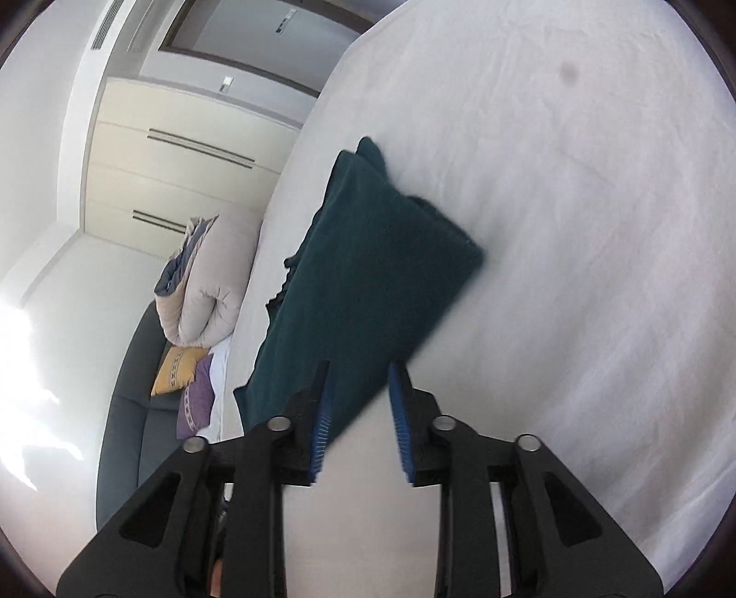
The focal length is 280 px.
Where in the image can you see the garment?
(368,285)

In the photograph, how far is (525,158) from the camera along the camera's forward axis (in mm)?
139

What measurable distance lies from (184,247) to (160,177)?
1334 millimetres

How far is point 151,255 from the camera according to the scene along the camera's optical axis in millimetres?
2393

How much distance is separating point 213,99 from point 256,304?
1.991m

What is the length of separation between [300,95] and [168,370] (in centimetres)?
243.2

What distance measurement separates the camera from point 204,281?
1.144 meters

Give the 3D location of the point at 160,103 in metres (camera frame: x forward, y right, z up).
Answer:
(1.528, -1.660, 1.618)

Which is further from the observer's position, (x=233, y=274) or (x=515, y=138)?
(x=233, y=274)

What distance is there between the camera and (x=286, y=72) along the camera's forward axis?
2.380 m

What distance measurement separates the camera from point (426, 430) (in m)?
0.076

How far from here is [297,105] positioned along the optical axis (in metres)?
2.074

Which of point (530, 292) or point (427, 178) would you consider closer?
point (530, 292)

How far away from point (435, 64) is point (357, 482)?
0.456 metres

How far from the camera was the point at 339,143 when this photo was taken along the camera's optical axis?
1.675 feet

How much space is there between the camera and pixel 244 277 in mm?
1275

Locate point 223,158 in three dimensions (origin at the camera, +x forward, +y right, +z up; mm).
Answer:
(2022, -1143, 1167)

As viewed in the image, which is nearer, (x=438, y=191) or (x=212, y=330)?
(x=438, y=191)
